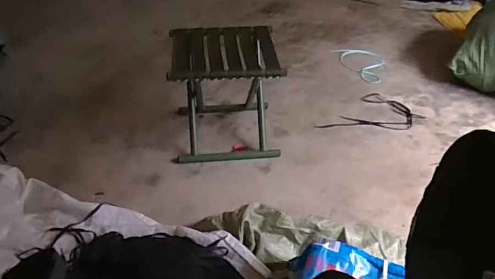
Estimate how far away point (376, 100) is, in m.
1.408
